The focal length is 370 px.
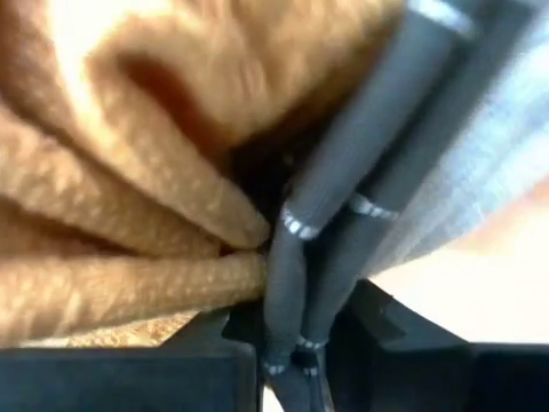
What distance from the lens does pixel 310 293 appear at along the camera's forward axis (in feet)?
0.247

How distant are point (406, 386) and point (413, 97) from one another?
4.5 centimetres

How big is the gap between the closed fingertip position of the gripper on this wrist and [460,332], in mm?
106

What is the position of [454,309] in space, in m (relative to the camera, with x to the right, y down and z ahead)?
(0.083, 0.048, 0.174)

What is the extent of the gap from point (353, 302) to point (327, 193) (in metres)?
0.022

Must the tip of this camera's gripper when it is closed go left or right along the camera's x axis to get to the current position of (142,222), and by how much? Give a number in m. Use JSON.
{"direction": "left", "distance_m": 0.034}

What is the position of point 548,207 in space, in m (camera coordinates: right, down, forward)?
(0.111, 0.001, 0.155)

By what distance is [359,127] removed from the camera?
6.6 centimetres

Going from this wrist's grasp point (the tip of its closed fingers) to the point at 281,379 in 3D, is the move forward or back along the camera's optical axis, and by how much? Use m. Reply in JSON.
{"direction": "back", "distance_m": 0.028}

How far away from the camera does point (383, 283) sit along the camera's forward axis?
191mm

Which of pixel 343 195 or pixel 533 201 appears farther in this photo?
pixel 533 201

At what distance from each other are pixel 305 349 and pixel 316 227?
0.028 metres

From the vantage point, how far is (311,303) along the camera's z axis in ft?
0.248

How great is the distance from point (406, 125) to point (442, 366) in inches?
1.54

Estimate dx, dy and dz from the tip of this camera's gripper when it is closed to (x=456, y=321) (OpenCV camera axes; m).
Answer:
(0.078, 0.033, 0.063)

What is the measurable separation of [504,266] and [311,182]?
136 millimetres

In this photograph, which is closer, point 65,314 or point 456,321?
point 65,314

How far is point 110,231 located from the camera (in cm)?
7.7

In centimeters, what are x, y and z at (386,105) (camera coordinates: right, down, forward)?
(1.9, -1.7, 6.4)

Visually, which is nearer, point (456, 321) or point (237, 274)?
point (237, 274)

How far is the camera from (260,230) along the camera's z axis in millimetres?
89

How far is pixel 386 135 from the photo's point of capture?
0.066m

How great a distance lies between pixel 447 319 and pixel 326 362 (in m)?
0.115

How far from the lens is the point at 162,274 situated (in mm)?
79

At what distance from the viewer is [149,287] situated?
7.7 centimetres
